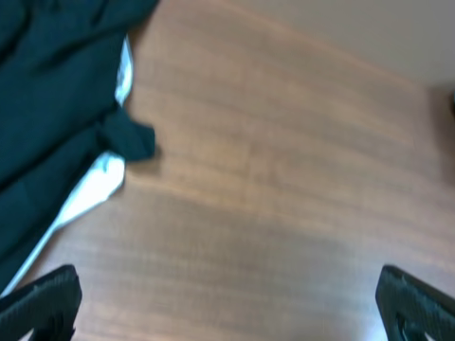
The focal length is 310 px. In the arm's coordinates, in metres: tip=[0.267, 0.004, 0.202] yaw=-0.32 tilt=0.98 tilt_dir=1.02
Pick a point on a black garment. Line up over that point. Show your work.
Black garment: at (27, 117)
Going straight down, the gripper lands at: (149, 313)
Offset right in the picture ~ -0.133 m
Offset up in the picture ~ 0.155 m
Picture right, in the arm's axes = (cos(yaw), sin(yaw)) = (cos(-0.32), sin(-0.32)) = (0.949, -0.315)
Picture up, in the arm's axes = (-sin(yaw), cos(yaw)) = (0.315, 0.949)
Move = offset right * picture right + offset up * picture up = -0.133 * (0.949, -0.315) + 0.155 * (0.315, 0.949) = (-0.077, 0.189) m
Goal = tip + move = (0.267, 0.004) + (-0.077, 0.189) = (0.190, 0.193) m
Length of the move = sqrt((-0.077)**2 + 0.189**2) = 0.204 m
Already lined up (within 0.02 m)? 0.204 >= 0.02, so no
